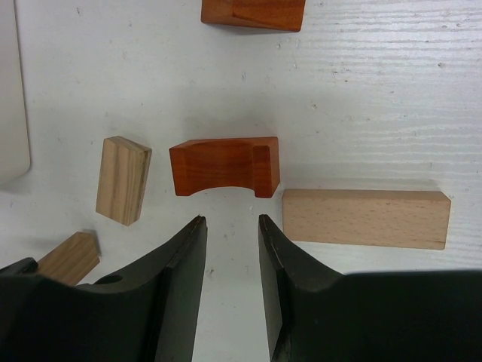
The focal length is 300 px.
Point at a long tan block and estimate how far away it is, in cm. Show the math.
Pixel: (365, 217)
Endpoints: (281, 211), (448, 221)
Apparent size = √((448 − 281)² + (221 − 211)²) = 167 px
Real size ≈ 9.0 cm
Depth = focal length × real size / apparent size = 300 × 9.0 / 167 = 16.2 cm
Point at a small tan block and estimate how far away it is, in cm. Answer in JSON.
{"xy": [122, 180], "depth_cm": 20.7}
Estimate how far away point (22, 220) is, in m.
0.27
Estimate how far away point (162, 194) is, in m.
0.22
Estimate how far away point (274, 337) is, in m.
0.08
